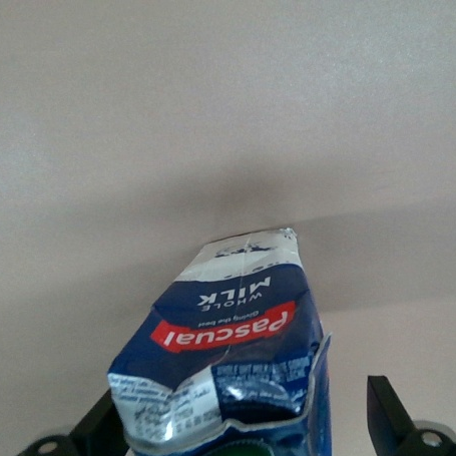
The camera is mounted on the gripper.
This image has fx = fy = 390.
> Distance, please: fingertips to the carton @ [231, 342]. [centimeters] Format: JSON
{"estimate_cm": 4.1}
